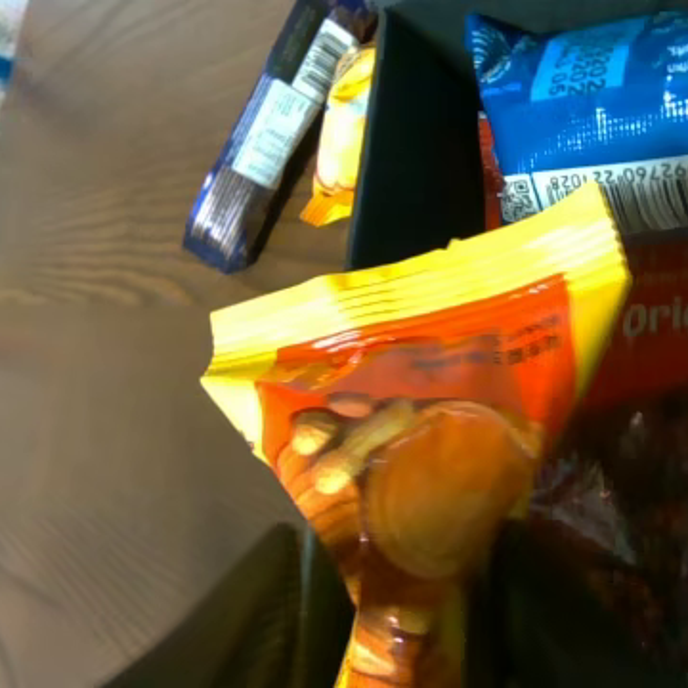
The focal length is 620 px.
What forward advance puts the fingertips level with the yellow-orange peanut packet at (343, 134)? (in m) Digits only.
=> 0.150
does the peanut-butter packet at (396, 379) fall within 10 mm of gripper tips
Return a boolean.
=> False
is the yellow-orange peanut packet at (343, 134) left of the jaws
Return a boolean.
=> True
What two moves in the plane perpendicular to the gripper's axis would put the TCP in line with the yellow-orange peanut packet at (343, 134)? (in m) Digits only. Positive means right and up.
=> -0.018, 0.047
